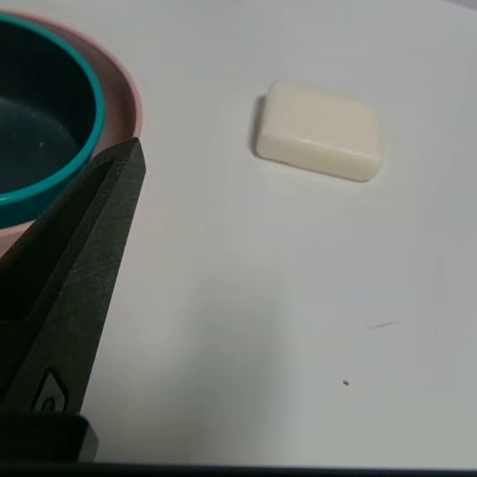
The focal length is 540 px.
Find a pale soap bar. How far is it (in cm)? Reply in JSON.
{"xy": [319, 134], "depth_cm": 36.2}
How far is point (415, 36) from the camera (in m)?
0.525
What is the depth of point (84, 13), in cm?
41.5
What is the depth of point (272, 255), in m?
0.328
